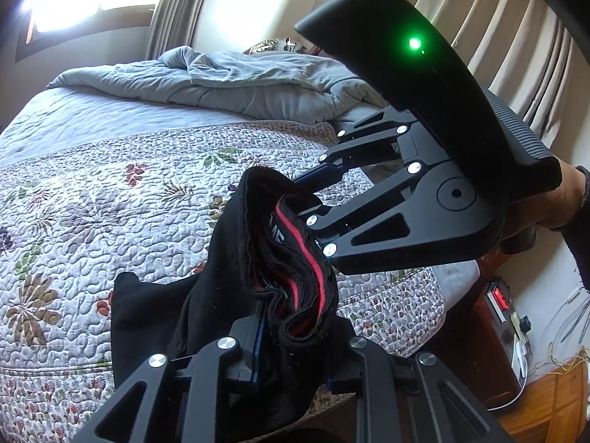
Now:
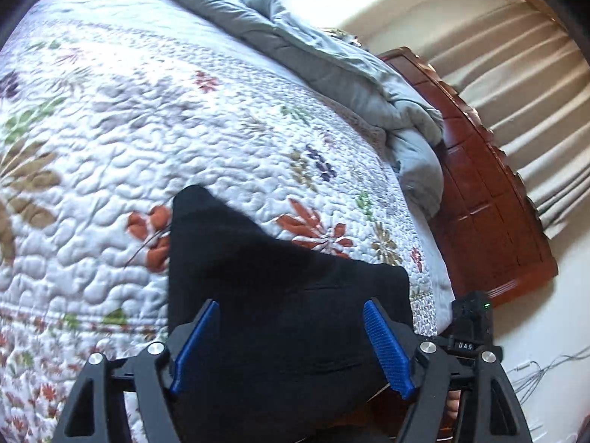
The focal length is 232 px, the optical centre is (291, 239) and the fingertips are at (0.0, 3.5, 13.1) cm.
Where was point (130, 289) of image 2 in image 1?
[106, 345]
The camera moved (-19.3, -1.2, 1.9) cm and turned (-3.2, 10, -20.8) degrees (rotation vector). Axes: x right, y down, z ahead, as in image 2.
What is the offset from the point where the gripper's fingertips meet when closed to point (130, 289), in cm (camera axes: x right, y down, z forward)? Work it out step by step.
In image 1: (106, 345)
Lens distortion: too large to triangulate
Estimated depth ~ 15.2 cm
Right of the camera ~ -13.1 cm
Down from the camera ~ 4.0 cm
Offset = (right, down, depth) - fingertips = (-13.1, 4.0, 15.2) - (0.0, 3.5, 13.1) = (-13.1, 0.5, 2.1) cm
Would the fingertips close on that exact spot? no
